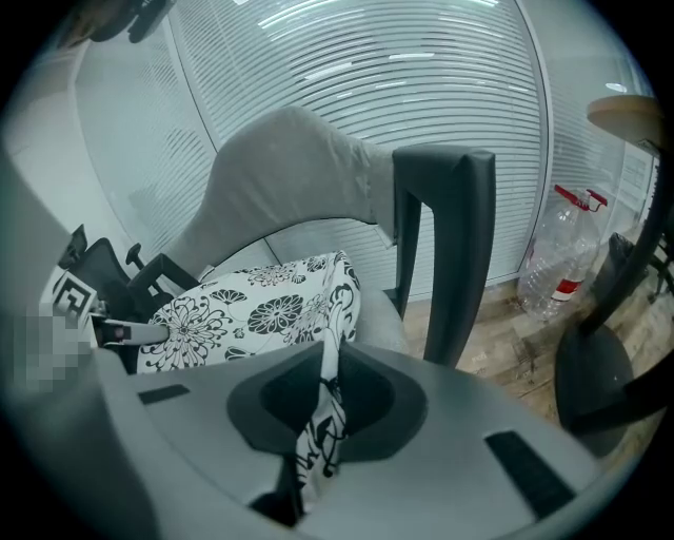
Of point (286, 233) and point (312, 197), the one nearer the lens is point (312, 197).
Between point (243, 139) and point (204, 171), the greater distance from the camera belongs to point (204, 171).
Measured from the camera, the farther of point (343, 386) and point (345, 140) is point (345, 140).
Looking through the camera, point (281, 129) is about 255 mm away.
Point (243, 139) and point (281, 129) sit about 98 mm from each other.
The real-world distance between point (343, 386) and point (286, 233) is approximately 514 mm.
